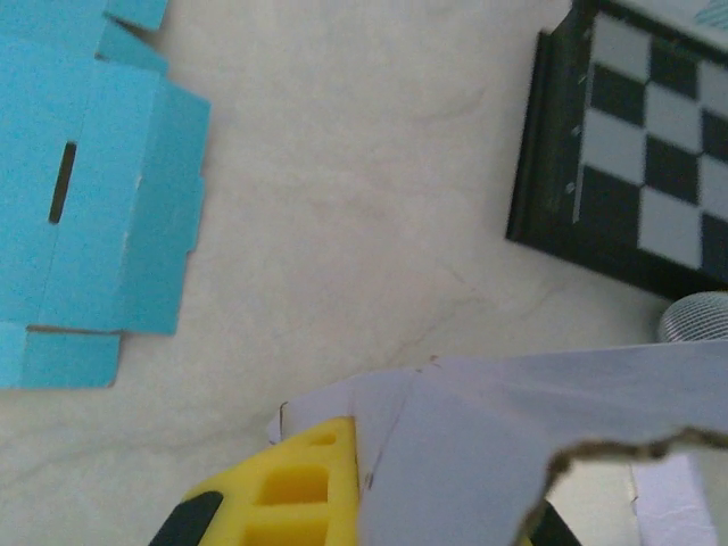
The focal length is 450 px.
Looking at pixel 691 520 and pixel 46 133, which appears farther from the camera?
pixel 691 520

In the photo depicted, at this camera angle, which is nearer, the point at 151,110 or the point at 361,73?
the point at 151,110

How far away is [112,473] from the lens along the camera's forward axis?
0.191 m

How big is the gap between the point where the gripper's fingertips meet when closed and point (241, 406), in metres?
0.134

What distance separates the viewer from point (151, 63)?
23.4 centimetres

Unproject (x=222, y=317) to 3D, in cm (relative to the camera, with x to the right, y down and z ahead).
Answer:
(-6.7, 2.2, 22.1)

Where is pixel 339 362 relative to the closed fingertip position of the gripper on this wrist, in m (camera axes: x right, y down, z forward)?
(-0.010, 0.009, 0.135)

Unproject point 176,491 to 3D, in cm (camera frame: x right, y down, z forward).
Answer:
(-7.9, 9.6, 19.5)

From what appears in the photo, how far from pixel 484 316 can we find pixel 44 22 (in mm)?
268

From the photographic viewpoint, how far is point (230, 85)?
0.855ft

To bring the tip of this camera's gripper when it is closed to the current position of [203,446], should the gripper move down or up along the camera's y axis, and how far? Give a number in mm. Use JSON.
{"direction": "down", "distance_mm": 43}

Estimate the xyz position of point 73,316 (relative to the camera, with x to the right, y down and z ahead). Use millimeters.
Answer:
(-122, 18, 190)

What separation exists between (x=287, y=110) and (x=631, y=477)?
0.293 m

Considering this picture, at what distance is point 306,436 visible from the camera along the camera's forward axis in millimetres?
80

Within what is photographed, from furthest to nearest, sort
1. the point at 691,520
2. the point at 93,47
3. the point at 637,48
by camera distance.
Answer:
the point at 637,48 → the point at 691,520 → the point at 93,47

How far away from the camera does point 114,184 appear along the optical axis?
20.4 cm

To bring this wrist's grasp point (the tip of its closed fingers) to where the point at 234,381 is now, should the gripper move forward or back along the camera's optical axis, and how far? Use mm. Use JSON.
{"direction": "forward", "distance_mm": 121}

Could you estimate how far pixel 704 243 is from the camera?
0.253 m

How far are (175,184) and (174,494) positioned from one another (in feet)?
0.472

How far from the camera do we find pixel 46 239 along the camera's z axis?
192mm

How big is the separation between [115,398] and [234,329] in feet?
0.198

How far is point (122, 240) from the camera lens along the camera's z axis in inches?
7.91

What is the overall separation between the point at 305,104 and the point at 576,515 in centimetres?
28.0

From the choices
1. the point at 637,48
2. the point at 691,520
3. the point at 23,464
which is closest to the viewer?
the point at 23,464

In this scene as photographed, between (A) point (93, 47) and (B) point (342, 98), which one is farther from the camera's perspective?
(B) point (342, 98)

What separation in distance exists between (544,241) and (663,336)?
89mm

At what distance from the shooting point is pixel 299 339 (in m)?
0.227
